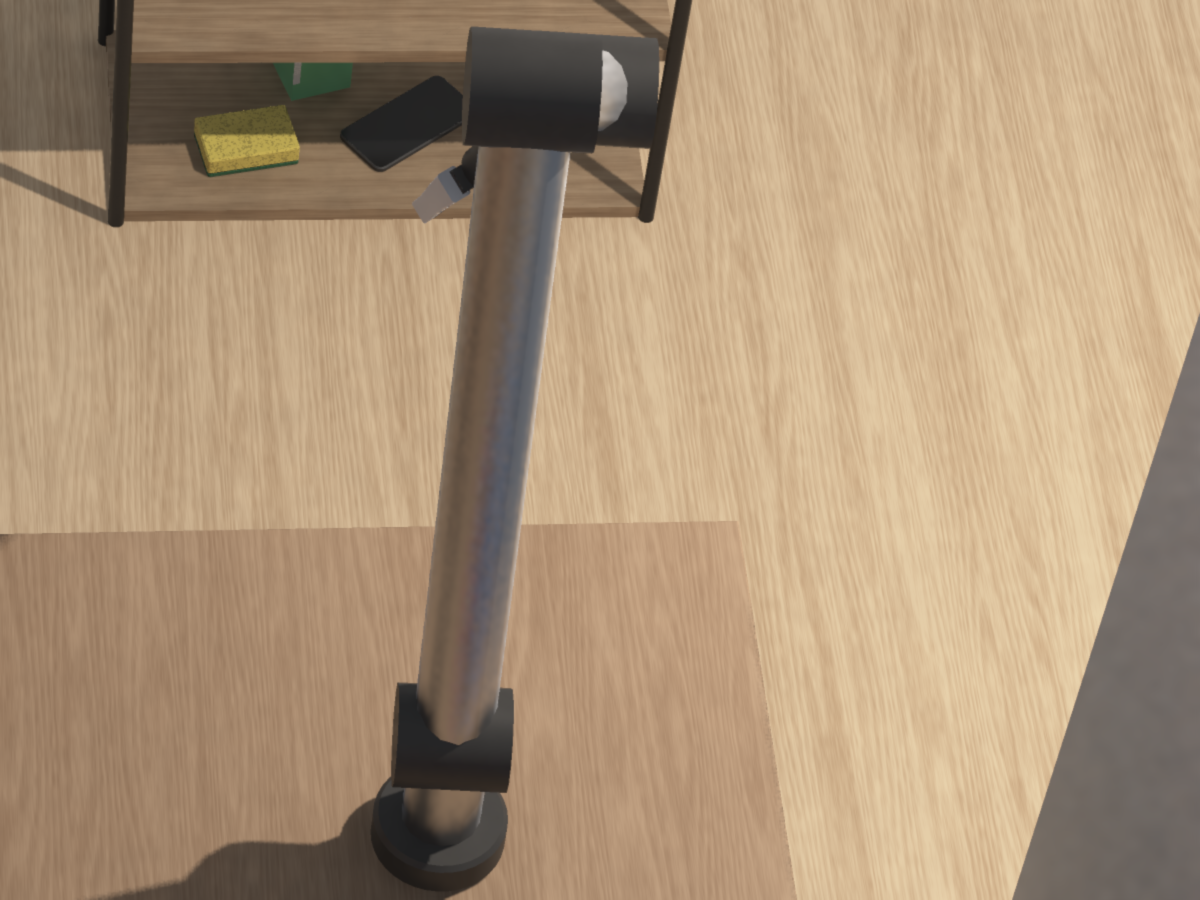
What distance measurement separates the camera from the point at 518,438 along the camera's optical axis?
3467 mm

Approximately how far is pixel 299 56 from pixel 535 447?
497 millimetres

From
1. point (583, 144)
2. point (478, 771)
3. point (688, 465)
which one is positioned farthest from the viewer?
point (688, 465)

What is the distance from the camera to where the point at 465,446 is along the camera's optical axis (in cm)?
347.1

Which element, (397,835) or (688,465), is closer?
(397,835)

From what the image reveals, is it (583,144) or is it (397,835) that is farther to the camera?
(397,835)

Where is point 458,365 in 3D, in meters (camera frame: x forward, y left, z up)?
(3.434, 0.102, 0.061)

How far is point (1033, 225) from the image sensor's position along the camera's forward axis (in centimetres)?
548.7

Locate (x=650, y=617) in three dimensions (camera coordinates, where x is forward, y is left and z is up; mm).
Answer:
(3990, -42, -140)

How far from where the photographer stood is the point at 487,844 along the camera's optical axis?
3788 millimetres

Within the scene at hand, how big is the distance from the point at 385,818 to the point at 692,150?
1846mm

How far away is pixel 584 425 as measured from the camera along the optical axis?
5230mm

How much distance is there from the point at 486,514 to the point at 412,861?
388 mm

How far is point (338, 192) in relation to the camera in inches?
211.79

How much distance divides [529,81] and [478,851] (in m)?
0.79

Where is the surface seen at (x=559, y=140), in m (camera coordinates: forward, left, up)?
(3.255, 0.028, 0.212)

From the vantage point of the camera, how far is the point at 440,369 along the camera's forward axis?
17.249 ft

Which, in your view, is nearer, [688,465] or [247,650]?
[247,650]

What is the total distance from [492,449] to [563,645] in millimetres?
526

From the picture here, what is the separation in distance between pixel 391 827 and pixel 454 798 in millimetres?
81

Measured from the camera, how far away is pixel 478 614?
3.58m

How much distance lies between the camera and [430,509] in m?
5.13

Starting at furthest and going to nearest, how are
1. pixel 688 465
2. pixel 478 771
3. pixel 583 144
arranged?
pixel 688 465 → pixel 478 771 → pixel 583 144
